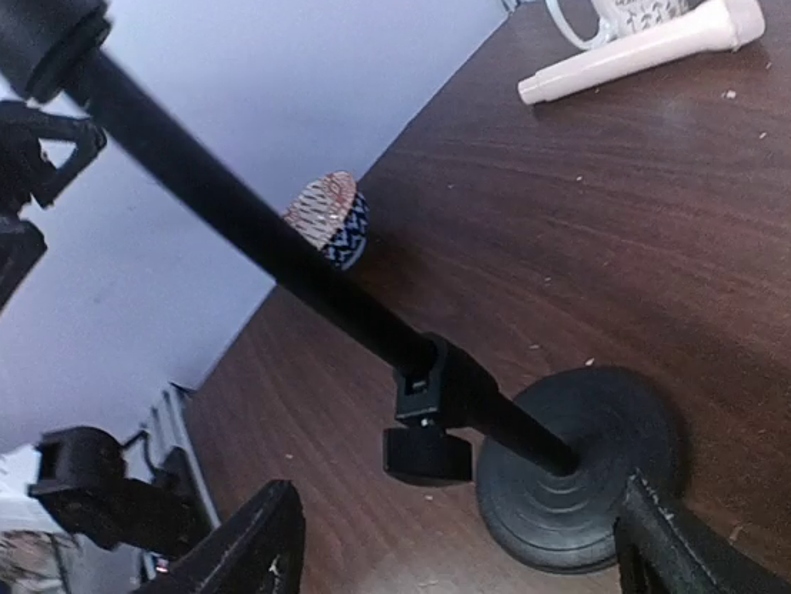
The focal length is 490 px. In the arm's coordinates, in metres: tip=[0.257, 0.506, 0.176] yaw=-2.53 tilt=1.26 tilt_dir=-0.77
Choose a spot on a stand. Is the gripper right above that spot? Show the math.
Stand: pixel (563, 450)
Where the gripper would land: (628, 562)
Error right in the picture: about -0.011 m
Error up in the picture: about 0.052 m
Picture right, in the arm's axes = (cos(yaw), sin(yaw)) = (cos(-2.53), sin(-2.53)) = (-0.819, -0.574)
Picture up, in the arm's axes = (-sin(yaw), cos(yaw)) = (0.574, -0.819)
Move = error right * picture right + error up * picture up = -0.011 * (-0.819, -0.574) + 0.052 * (0.574, -0.819) = (0.039, -0.036) m
Goal = tip + move = (0.257, 0.506) + (0.039, -0.036) = (0.296, 0.470) m
Distance to move = sqrt(0.039^2 + (-0.036)^2) = 0.053 m
Lined up (within 0.02 m)? 0.053 >= 0.02, so no
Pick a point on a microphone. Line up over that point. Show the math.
Microphone: pixel (727, 22)
Where the gripper would land: (628, 562)
Error right in the picture: about 0.196 m
Error up in the picture: about 0.325 m
Picture right, in the arm's axes = (cos(yaw), sin(yaw)) = (cos(-2.53), sin(-2.53)) = (-0.819, -0.574)
Picture up, in the arm's axes = (-sin(yaw), cos(yaw)) = (0.574, -0.819)
Move = error right * picture right + error up * picture up = 0.196 * (-0.819, -0.574) + 0.325 * (0.574, -0.819) = (0.026, -0.379) m
Goal = tip + move = (0.257, 0.506) + (0.026, -0.379) = (0.283, 0.127) m
Distance to move = sqrt(0.026^2 + (-0.379)^2) = 0.380 m
Lined up before the move (within 0.02 m)? 0.380 >= 0.02, so no
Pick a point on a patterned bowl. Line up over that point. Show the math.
Patterned bowl: pixel (324, 204)
Where the gripper would land: (628, 562)
Error right in the picture: about -0.219 m
Error up in the picture: about 0.354 m
Picture right, in the arm's axes = (cos(yaw), sin(yaw)) = (cos(-2.53), sin(-2.53)) = (-0.819, -0.574)
Picture up, in the arm's axes = (-sin(yaw), cos(yaw)) = (0.574, -0.819)
Move = error right * picture right + error up * picture up = -0.219 * (-0.819, -0.574) + 0.354 * (0.574, -0.819) = (0.383, -0.164) m
Goal = tip + move = (0.257, 0.506) + (0.383, -0.164) = (0.640, 0.342) m
Distance to move = sqrt(0.383^2 + (-0.164)^2) = 0.417 m
Lined up before the move (within 0.02 m)? 0.417 >= 0.02, so no
